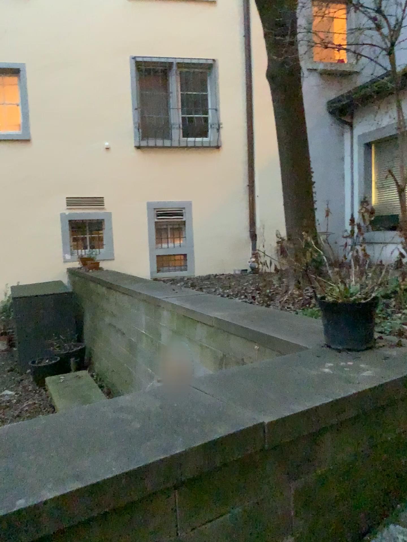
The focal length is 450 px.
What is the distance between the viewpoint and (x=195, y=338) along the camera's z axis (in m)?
3.24

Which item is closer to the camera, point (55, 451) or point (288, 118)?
point (55, 451)

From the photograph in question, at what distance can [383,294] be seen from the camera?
199 cm

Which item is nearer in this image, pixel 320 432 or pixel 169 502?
pixel 169 502

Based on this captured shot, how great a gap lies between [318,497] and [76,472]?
824mm

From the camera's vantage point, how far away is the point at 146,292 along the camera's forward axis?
4.19 metres

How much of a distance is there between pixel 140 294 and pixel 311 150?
2.29 metres

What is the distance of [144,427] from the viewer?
125 centimetres

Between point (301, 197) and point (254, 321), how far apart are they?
2426mm

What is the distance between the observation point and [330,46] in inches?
160

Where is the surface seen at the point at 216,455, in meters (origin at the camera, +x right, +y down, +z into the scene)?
(0.04, 0.51, 1.20)

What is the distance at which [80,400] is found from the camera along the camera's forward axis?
183 inches

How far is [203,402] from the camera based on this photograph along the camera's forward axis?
56.3 inches

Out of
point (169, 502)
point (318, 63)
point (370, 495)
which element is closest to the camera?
point (169, 502)

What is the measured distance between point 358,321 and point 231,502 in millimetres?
1084

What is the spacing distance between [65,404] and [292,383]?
3.63m

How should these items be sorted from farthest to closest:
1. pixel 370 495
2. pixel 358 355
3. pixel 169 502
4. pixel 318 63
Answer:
pixel 318 63 > pixel 358 355 > pixel 370 495 > pixel 169 502

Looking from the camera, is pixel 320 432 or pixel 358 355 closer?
pixel 320 432

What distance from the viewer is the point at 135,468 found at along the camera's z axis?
1059 millimetres

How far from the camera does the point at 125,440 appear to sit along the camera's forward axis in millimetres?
1179

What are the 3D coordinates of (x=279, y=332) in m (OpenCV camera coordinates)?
(0.42, 0.37, 2.46)

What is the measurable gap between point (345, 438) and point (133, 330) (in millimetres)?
3145

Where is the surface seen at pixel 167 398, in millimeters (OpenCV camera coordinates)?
(-115, 437, 1476)
